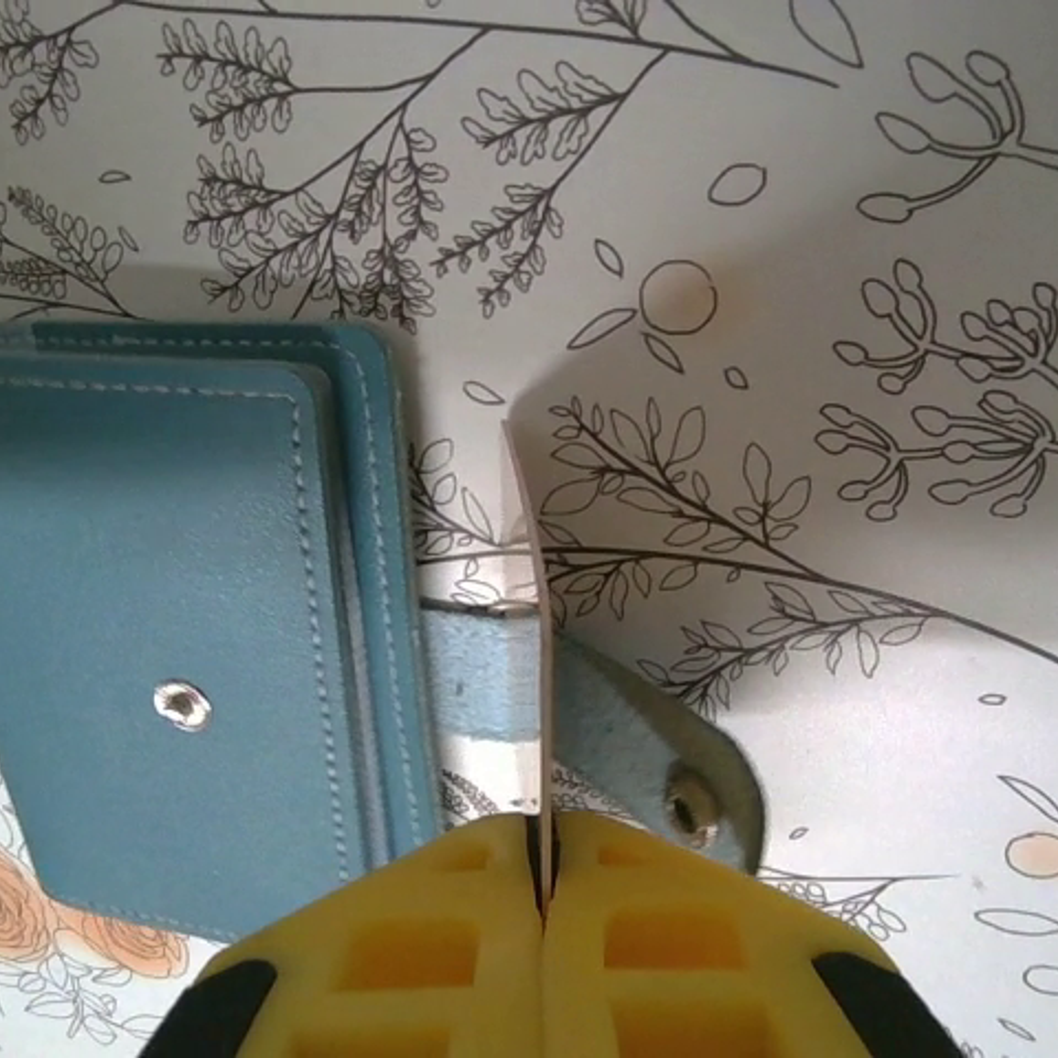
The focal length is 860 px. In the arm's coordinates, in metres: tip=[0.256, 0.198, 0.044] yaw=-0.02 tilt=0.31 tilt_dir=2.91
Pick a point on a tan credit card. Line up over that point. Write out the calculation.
Tan credit card: pixel (538, 618)
Spot straight below the gripper: (607, 698)
Offset right in the image ~ -0.009 m
Offset up in the image ~ 0.013 m
Image right, in the arm's axes = (cos(yaw), sin(yaw)) = (cos(-0.02), sin(-0.02)) = (1.000, -0.020)
Image up, in the arm's axes = (-sin(yaw), cos(yaw)) = (0.020, 1.000)
Move = offset right * image right + offset up * image up = -0.009 * (1.000, -0.020) + 0.013 * (0.020, 1.000) = (-0.009, 0.013) m
Target = tip + move = (0.256, 0.198) + (-0.009, 0.013) = (0.247, 0.211) m
Length of the move = sqrt((-0.009)**2 + 0.013**2) = 0.016 m
Lined up before moving (within 0.02 m)? 0.016 < 0.02, so yes
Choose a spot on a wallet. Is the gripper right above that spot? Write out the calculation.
Wallet: pixel (148, 618)
Spot straight below the gripper: (607, 698)
Offset right in the image ~ -0.064 m
Offset up in the image ~ 0.011 m
Image right, in the arm's axes = (cos(yaw), sin(yaw)) = (cos(-0.02), sin(-0.02)) = (1.000, -0.020)
Image up, in the arm's axes = (-sin(yaw), cos(yaw)) = (0.020, 1.000)
Move = offset right * image right + offset up * image up = -0.064 * (1.000, -0.020) + 0.011 * (0.020, 1.000) = (-0.064, 0.012) m
Target = tip + move = (0.256, 0.198) + (-0.064, 0.012) = (0.192, 0.210) m
Length of the move = sqrt((-0.064)**2 + 0.012**2) = 0.065 m
Lined up (within 0.02 m)? 0.065 >= 0.02, so no
